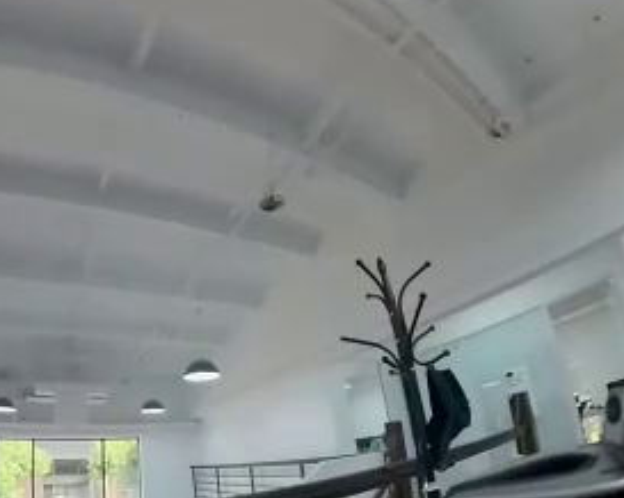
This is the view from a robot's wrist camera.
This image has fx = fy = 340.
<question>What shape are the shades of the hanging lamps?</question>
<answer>Dome-shaped</answer>
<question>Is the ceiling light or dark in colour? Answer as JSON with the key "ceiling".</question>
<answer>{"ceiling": "light"}</answer>
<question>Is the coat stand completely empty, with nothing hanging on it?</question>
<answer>No, a dark item hangs there</answer>
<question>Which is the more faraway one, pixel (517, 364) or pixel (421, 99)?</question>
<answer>pixel (517, 364)</answer>
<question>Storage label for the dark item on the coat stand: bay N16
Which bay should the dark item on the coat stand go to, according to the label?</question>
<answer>It should go to bay N16.</answer>
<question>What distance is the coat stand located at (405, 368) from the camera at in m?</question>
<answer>1.06</answer>
